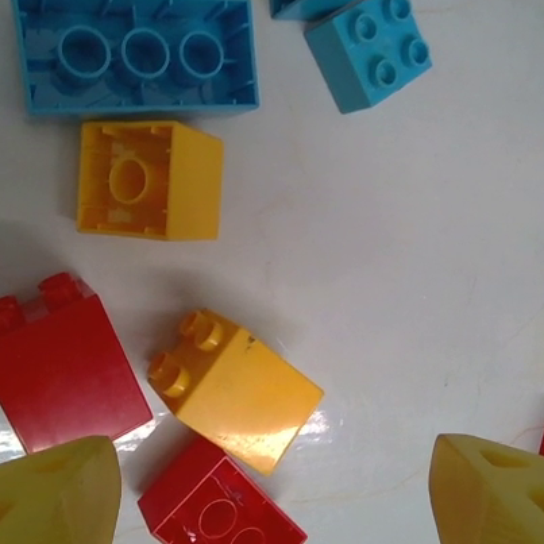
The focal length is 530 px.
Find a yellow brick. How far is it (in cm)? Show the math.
Position in the image: (234, 388)
Edge pixels: (171, 346), (297, 435)
Span in the image = sqrt((297 - 171)^2 + (435 - 346)^2) = 154 px
True span: about 4.8 cm
Distance from the camera = focal length * true span / span in the image = 530 * 4.8 / 154 = 16.5 cm
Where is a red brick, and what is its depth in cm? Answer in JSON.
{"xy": [222, 523], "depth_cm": 16.5}
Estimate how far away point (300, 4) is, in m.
0.167
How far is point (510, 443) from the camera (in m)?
0.258
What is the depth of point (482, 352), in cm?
24.2
